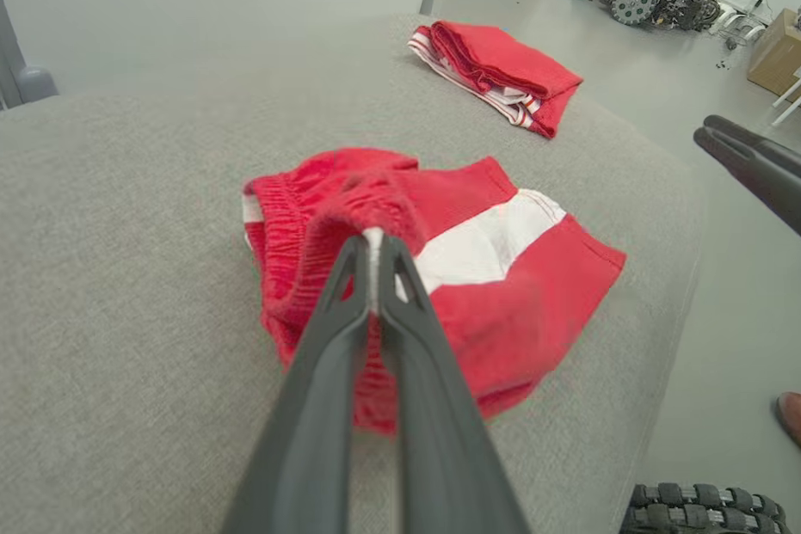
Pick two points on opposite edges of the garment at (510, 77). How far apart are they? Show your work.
Actual size ≈ 19.2 cm
Opposite edges: (419, 27), (564, 108)
Size in pixels = √((564 − 419)² + (108 − 27)²) = 166 px
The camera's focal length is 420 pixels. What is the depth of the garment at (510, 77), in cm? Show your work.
Depth = focal length × actual size / size in pixels = 420 × 19.2 / 166 = 48.6 cm
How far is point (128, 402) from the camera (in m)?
0.190
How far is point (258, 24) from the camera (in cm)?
77.6
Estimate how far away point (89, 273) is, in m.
0.226
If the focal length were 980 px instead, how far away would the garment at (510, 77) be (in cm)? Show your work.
Depth = focal length × actual size / size in pixels = 980 × 19.2 / 166 = 113.3 cm
